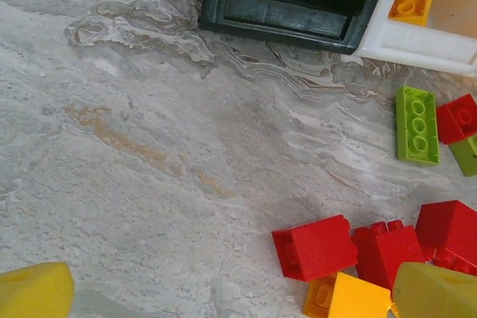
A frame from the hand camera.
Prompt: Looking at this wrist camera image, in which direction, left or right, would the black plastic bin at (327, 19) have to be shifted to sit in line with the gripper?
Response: left

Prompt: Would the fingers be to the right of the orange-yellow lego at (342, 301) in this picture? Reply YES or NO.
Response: NO.

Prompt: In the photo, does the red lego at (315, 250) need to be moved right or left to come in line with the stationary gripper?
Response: left

